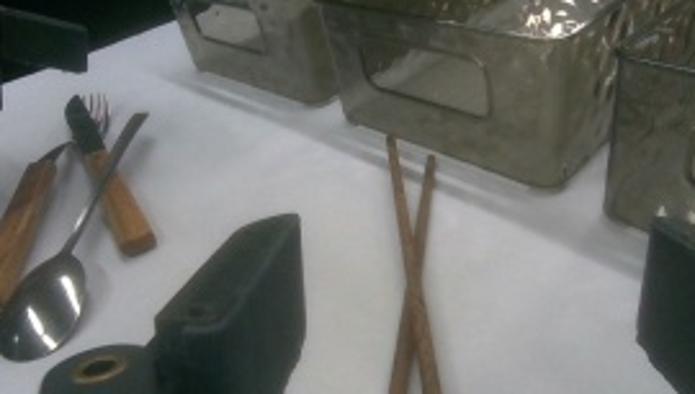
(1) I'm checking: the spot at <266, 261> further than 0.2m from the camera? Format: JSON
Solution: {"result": false}
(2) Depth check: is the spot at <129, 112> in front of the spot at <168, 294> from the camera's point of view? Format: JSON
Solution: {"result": false}
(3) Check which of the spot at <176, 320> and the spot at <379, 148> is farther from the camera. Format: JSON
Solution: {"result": "spot at <379, 148>"}
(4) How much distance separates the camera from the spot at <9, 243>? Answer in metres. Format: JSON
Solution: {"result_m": 0.289}
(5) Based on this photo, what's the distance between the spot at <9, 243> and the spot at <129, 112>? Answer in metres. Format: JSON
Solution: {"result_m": 0.156}
